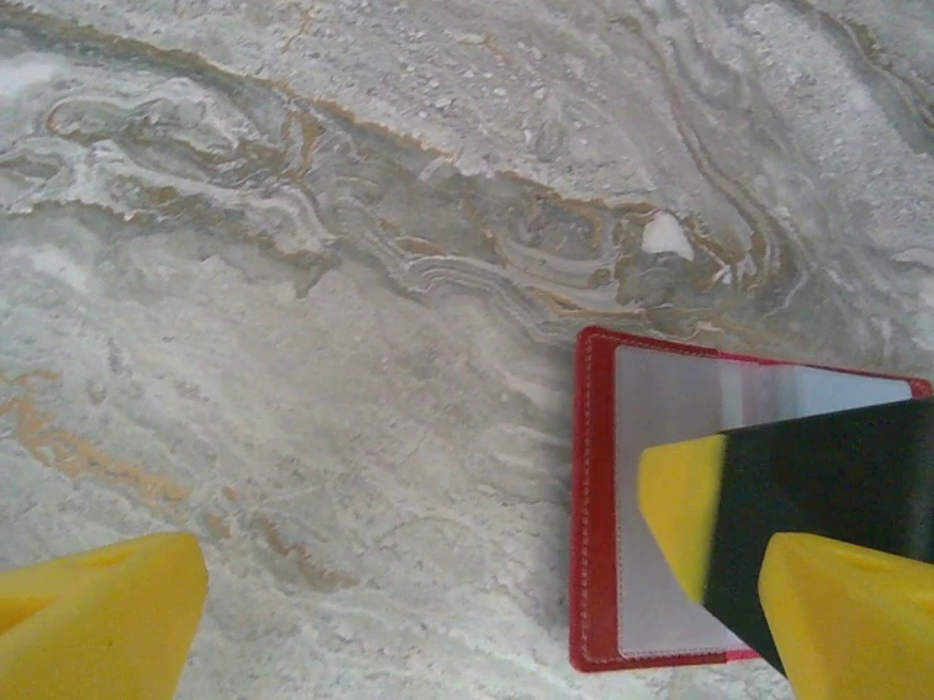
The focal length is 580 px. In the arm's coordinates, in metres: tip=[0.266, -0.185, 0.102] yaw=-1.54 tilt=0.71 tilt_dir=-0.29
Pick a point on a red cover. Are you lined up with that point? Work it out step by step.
Red cover: at (594, 616)
Spot straight below the gripper: (406, 524)
Gap right in the image ~ 0.058 m
Gap up in the image ~ -0.028 m
Image right, in the arm's axes = (cos(yaw), sin(yaw)) = (cos(-1.54), sin(-1.54)) = (0.031, -1.000)
Image up, in the arm's axes = (-sin(yaw), cos(yaw)) = (1.000, 0.031)
Move = gap right * image right + gap up * image up = 0.058 * (0.031, -1.000) + (-0.028) * (1.000, 0.031) = (-0.026, -0.059) m
Goal = tip + move = (0.266, -0.185) + (-0.026, -0.059) = (0.240, -0.244) m
Distance to move = sqrt((-0.026)**2 + (-0.059)**2) = 0.064 m
Lined up (within 0.02 m)? 0.064 >= 0.02, so no
